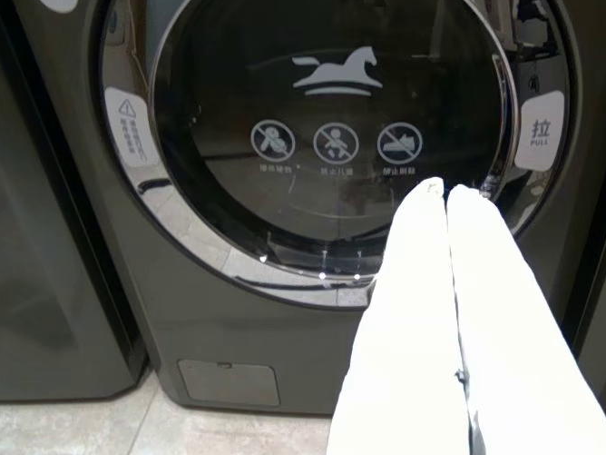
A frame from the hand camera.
Pick the nearer of point (317, 193) and point (462, 14). Use a full sentence.
Of point (317, 193) and point (462, 14), the camera is closer to point (462, 14).
Pick the nearer of point (530, 31) and point (182, 306). Use a full sentence.
Of point (530, 31) and point (182, 306), the camera is closer to point (530, 31).
Estimate, in the real 3D scene, the distance from point (462, 14) to point (182, 306). (Unit: centimetres) Use a full sentence.
A straight line from point (462, 14) to point (182, 306) would be 57.0 cm long.
From the camera, how far is point (543, 267) (centimetres)? Use a full sentence.
In this image, the depth of point (543, 267) is roughly 79.0 cm.
So how far away from us is point (134, 276) in this picture (centimetres)? Use a full sentence.
The depth at point (134, 276) is 89.5 cm.
How far from the camera would you say point (299, 319) is (centimetres)? Use a full sentence.
By my estimate, point (299, 319) is 89.7 cm from the camera.
